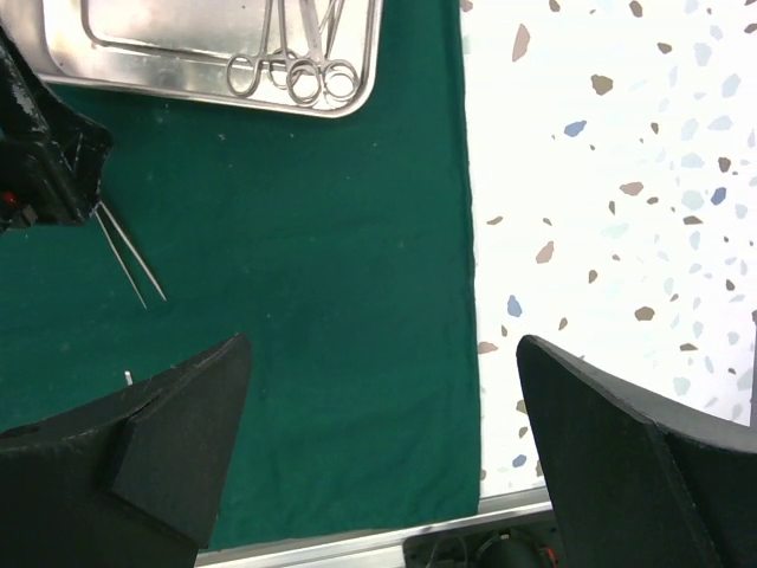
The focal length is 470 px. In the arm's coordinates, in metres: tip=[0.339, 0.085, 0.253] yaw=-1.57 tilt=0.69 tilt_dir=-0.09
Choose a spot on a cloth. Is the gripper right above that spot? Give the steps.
Cloth: pixel (311, 236)
Going straight down, the gripper lands at: (365, 259)
Error right in the picture ≈ -0.043 m
Error up in the picture ≈ 0.019 m
Picture right, in the arm's axes = (cos(yaw), sin(yaw)) = (cos(-1.57), sin(-1.57)) = (0.001, -1.000)
Picture up, in the arm's axes = (-sin(yaw), cos(yaw)) = (1.000, 0.001)
Move = error right · picture right + error up · picture up = -0.043 · (0.001, -1.000) + 0.019 · (1.000, 0.001) = (0.019, 0.043) m
Target = tip + move = (0.339, 0.085) + (0.019, 0.043) = (0.358, 0.128) m
Length of the move = √(0.019² + 0.043²) = 0.047 m
Lined up (within 0.02 m)? 0.047 ≥ 0.02, so no
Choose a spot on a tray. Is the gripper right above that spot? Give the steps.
Tray: pixel (167, 47)
Going straight down, the gripper lands at: (365, 259)
Error right in the picture ≈ -0.142 m
Error up in the picture ≈ 0.156 m
Picture right, in the arm's axes = (cos(yaw), sin(yaw)) = (cos(-1.57), sin(-1.57)) = (0.001, -1.000)
Picture up, in the arm's axes = (-sin(yaw), cos(yaw)) = (1.000, 0.001)
Move = error right · picture right + error up · picture up = -0.142 · (0.001, -1.000) + 0.156 · (1.000, 0.001) = (0.156, 0.142) m
Target = tip + move = (0.339, 0.085) + (0.156, 0.142) = (0.495, 0.227) m
Length of the move = √(0.156² + 0.142²) = 0.211 m
Lined up (within 0.02 m)? 0.211 ≥ 0.02, so no
